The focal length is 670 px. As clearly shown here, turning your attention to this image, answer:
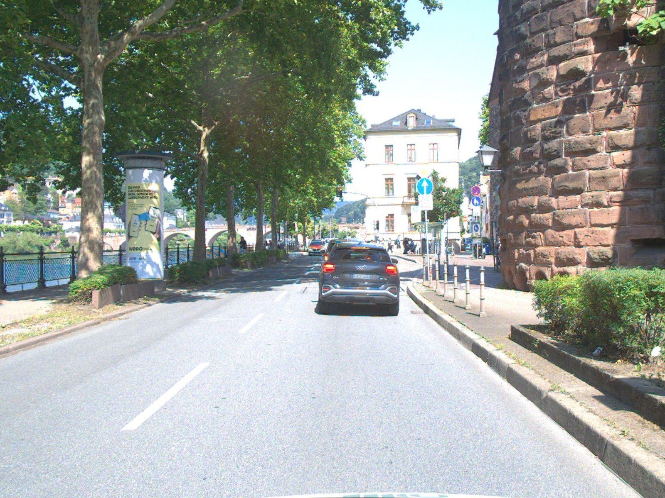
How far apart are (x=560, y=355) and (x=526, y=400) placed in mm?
1073

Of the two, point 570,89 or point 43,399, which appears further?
point 570,89

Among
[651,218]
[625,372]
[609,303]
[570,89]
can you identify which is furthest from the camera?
[570,89]

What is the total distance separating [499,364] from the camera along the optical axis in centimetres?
823

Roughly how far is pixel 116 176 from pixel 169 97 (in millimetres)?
5671

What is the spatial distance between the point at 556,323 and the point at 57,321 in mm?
10352

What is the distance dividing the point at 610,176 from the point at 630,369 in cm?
1027

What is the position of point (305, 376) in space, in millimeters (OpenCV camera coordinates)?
(-315, 1426, 7876)

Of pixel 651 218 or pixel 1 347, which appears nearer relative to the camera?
pixel 1 347

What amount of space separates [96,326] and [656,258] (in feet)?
40.2

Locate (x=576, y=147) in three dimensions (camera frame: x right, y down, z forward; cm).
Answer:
(579, -230, 1572)

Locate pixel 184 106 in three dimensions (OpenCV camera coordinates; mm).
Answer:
(-6339, -5838, 29113)

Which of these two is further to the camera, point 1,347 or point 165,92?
point 165,92

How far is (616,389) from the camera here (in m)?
5.90

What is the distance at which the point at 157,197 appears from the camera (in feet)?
72.2

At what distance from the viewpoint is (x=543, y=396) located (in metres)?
6.47

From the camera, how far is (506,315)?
481 inches

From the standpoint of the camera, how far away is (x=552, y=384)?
645cm

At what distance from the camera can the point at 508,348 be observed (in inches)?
341

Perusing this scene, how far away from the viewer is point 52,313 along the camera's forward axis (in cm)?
1512

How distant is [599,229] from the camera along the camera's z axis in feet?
50.5

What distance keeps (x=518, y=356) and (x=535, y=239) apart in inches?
370

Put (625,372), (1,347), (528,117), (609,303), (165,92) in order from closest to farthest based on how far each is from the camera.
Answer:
(625,372) < (609,303) < (1,347) < (528,117) < (165,92)
